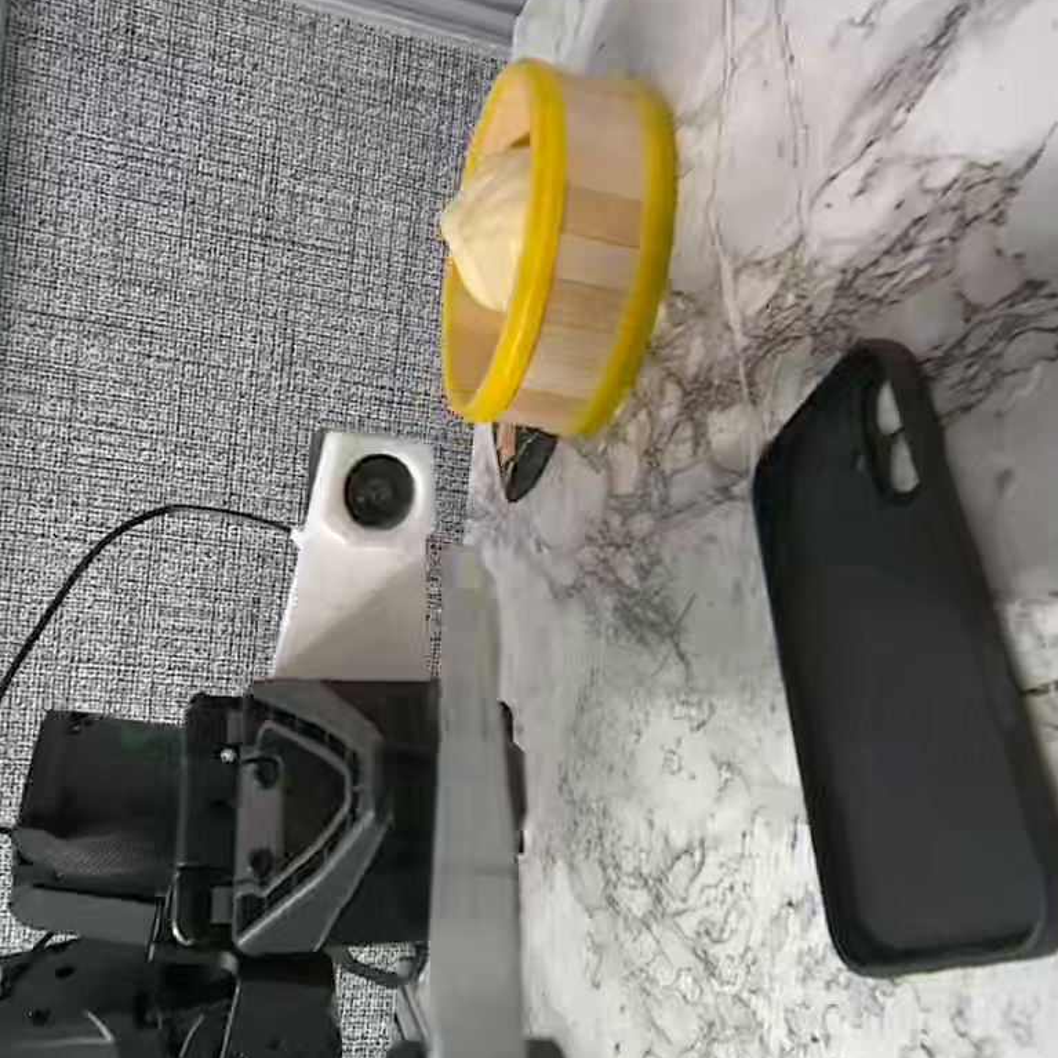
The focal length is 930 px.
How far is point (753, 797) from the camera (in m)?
0.307
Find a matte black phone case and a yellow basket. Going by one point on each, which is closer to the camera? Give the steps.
Matte black phone case: pixel (927, 796), depth ≈ 23.3 cm
Yellow basket: pixel (541, 366), depth ≈ 42.2 cm
Compare the depths: 23.3 < 42.2
Closer to the camera: matte black phone case
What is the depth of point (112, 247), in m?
0.705
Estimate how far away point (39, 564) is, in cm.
70.2
